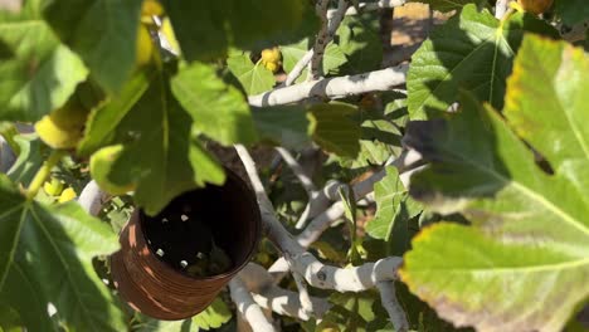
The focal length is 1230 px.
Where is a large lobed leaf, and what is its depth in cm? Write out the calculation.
Position in the image: (151, 143)
Edge pixels: (116, 98), (188, 189)
Size in pixels = sqrt((188 - 116)^2 + (189 - 98)^2) = 116 px
Real size: about 9.1 cm
Distance from the camera = focal length * real size / size in pixels = 1230 * 9.1 / 116 = 96.5 cm
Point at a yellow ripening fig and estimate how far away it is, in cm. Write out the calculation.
Position in the image: (63, 125)
Edge pixels: (43, 141), (83, 107)
Size in pixels = sqrt((83 - 43)^2 + (141 - 107)^2) = 52 px
Real size: about 4.3 cm
Distance from the camera = focal length * real size / size in pixels = 1230 * 4.3 / 52 = 101.7 cm
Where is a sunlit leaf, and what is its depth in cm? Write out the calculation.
Position in the image: (467, 59)
Edge pixels: (408, 98), (534, 16)
Size in pixels = sqrt((534 - 408)^2 + (98 - 16)^2) = 150 px
Real size: about 15.6 cm
Distance from the camera = focal length * real size / size in pixels = 1230 * 15.6 / 150 = 127.9 cm
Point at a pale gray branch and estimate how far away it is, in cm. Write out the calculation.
Position in the image: (308, 259)
Edge pixels: (237, 150), (368, 288)
Size in pixels = sqrt((368 - 237)^2 + (288 - 150)^2) = 190 px
Real size: about 20.4 cm
Distance from the camera = focal length * real size / size in pixels = 1230 * 20.4 / 190 = 132.1 cm
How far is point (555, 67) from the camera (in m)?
0.969
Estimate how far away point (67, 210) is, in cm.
106.9
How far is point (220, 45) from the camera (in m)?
0.960
